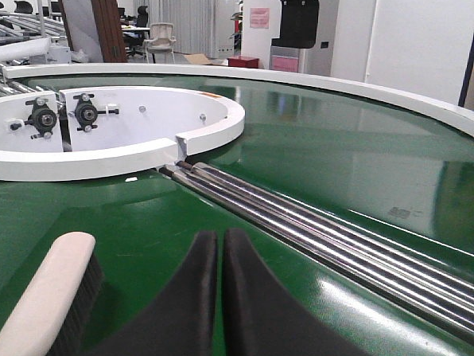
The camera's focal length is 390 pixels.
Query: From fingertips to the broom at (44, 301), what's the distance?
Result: Close to 20.6 cm.
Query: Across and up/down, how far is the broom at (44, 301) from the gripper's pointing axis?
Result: It's 11.9 cm to the left and 11.7 cm down.
